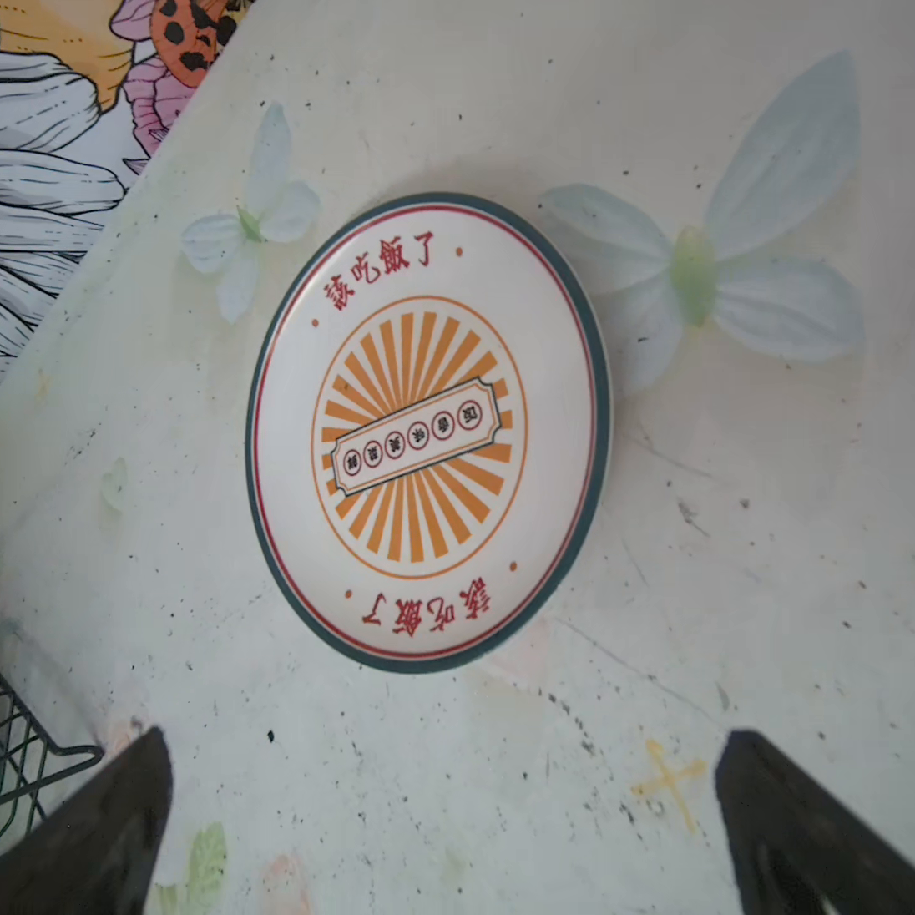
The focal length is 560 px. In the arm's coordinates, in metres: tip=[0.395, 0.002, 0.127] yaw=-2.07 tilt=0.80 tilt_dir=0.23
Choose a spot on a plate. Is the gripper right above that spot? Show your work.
Plate: pixel (431, 395)
Going straight down, the gripper lands at: (630, 631)
Offset right in the picture: about -0.078 m
Offset up in the picture: about 0.082 m
Picture right, in the arm's axes = (cos(yaw), sin(yaw)) = (cos(-2.07), sin(-2.07)) = (-0.479, -0.878)
Picture up, in the arm's axes = (-sin(yaw), cos(yaw)) = (0.878, -0.479)
Move = offset right * picture right + offset up * picture up = -0.078 * (-0.479, -0.878) + 0.082 * (0.878, -0.479) = (0.109, 0.029) m
New position = tip + move = (0.395, 0.002) + (0.109, 0.029) = (0.504, 0.031) m
Distance to move = sqrt(0.109^2 + 0.029^2) = 0.113 m
Lined up (within 0.02 m)? 0.113 >= 0.02, so no
